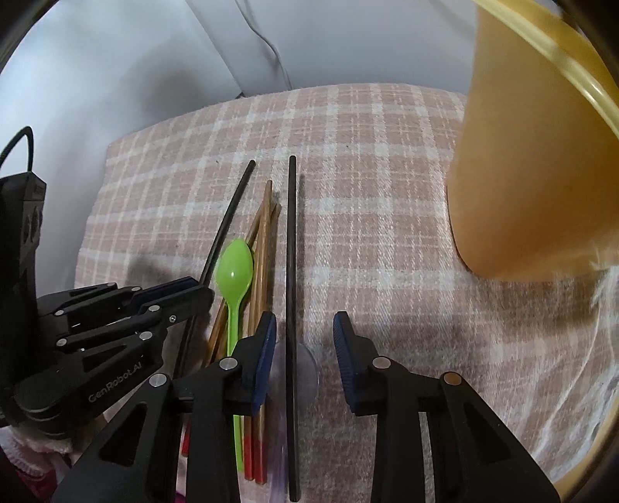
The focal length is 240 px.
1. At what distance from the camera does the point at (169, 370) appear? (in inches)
5.9in
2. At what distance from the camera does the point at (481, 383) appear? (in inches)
4.0in
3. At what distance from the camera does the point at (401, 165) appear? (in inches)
5.8in
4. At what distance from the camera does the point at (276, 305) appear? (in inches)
5.7in
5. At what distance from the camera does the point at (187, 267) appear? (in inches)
6.6in
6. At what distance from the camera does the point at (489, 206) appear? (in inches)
3.0in
